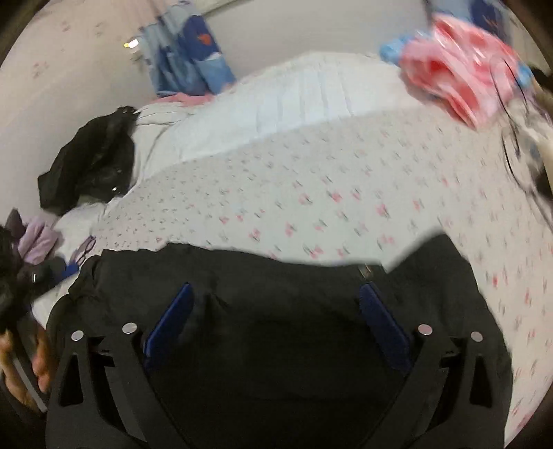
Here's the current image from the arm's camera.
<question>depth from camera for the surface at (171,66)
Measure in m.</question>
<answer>~0.641 m</answer>
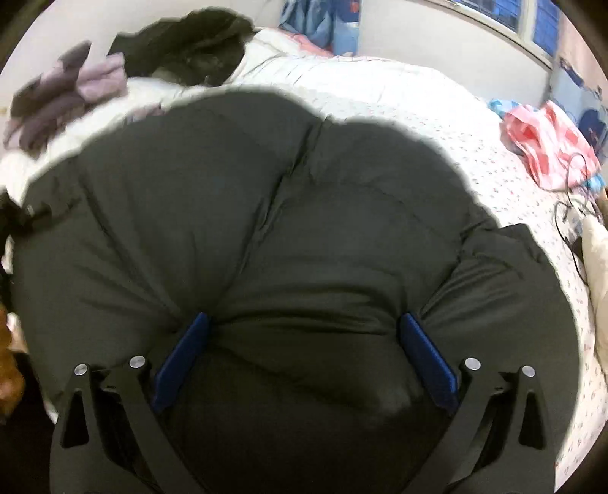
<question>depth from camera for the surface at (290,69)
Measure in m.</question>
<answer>~0.613 m</answer>
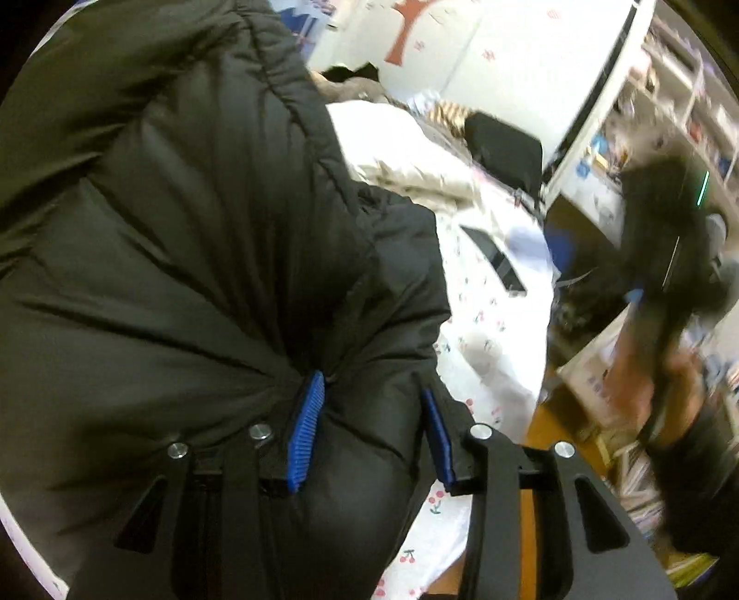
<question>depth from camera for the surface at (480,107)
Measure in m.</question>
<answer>~0.896 m</answer>
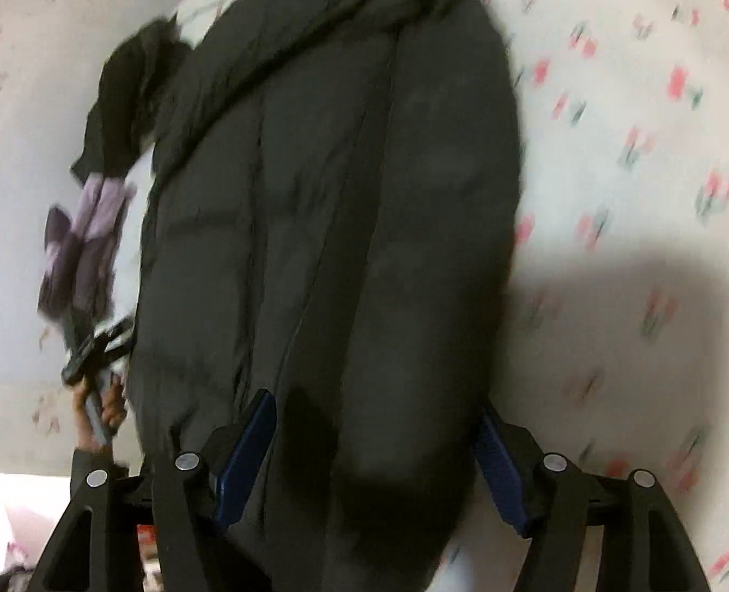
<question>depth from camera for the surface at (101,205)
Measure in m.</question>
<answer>~0.569 m</answer>
